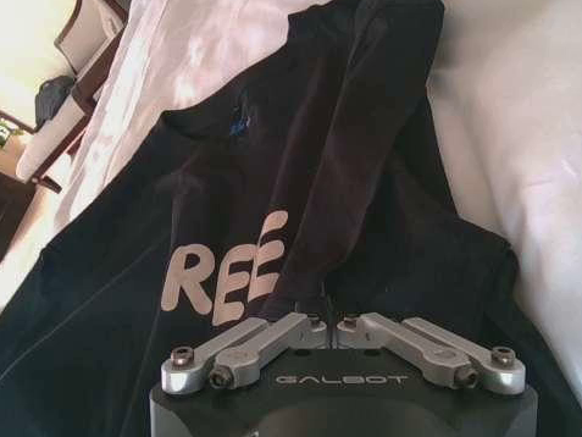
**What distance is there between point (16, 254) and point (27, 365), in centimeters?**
425.0

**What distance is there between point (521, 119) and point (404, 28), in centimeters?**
10.9

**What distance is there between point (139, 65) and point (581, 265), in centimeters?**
75.1

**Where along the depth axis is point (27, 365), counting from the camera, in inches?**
13.3

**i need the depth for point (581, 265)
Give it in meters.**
0.152

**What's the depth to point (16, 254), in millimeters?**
4026

